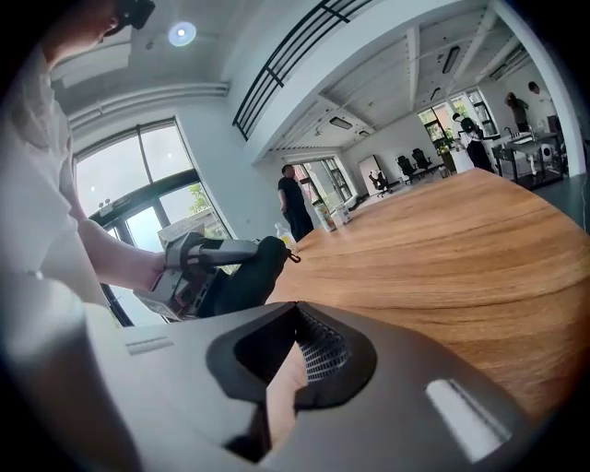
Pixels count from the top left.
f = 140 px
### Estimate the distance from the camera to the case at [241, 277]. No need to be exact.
15 centimetres.

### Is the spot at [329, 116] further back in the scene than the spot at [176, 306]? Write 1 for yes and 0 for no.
1

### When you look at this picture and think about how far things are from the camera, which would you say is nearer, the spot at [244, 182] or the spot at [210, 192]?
The spot at [210, 192].

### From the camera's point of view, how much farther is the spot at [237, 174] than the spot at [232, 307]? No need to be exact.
245 centimetres.

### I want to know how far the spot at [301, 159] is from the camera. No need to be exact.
396 centimetres.

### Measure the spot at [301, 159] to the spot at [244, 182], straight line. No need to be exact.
215 centimetres.

